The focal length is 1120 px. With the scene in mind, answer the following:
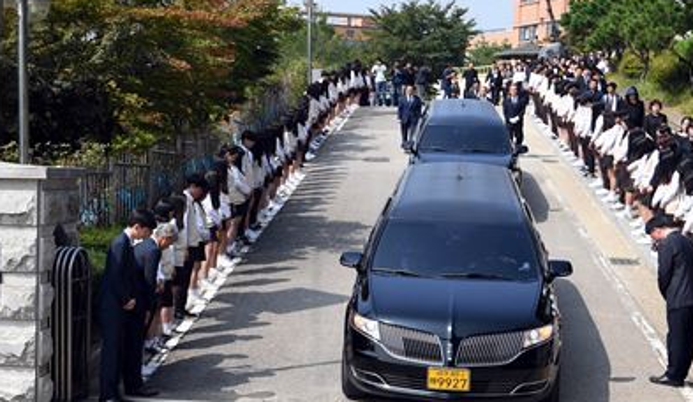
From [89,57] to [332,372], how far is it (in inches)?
315

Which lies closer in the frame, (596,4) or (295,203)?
(295,203)

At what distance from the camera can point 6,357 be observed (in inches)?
370

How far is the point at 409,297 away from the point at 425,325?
464 mm

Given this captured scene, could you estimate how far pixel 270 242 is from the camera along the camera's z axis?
57.9 ft

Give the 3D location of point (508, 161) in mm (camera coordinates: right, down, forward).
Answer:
(2641, -646, 18237)

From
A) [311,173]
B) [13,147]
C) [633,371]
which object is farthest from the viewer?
[311,173]

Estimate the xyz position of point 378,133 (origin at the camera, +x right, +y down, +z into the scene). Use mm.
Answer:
(901, -1927, 31810)

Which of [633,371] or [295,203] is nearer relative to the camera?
[633,371]

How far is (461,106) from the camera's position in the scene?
20622 mm

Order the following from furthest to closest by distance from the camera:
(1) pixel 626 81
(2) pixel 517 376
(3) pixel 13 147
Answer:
(1) pixel 626 81 → (3) pixel 13 147 → (2) pixel 517 376

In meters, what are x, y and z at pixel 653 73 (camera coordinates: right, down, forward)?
(9.60, -4.00, 34.91)

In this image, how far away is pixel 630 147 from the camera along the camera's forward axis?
1866 centimetres

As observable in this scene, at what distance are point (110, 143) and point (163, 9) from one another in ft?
10.7

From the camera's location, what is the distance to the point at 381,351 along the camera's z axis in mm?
9503

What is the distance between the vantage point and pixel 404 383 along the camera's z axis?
9406 millimetres

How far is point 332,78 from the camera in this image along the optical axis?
32.5 m

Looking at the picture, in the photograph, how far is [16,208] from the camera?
9308mm

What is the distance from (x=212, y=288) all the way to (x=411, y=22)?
51371 millimetres

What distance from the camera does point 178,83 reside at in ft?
57.4

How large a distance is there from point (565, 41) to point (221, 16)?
4614 cm

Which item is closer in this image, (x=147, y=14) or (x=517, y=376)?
(x=517, y=376)

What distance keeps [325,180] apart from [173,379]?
13.0 metres
